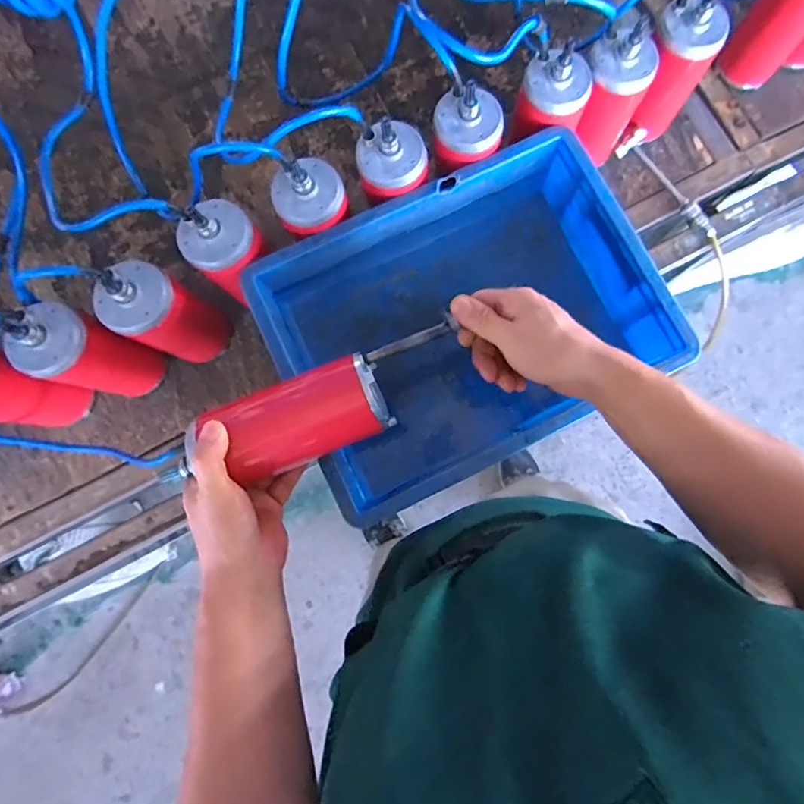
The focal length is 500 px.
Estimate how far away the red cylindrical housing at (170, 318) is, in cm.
58.1
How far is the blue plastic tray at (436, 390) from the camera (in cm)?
59.6
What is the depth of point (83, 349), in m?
0.535
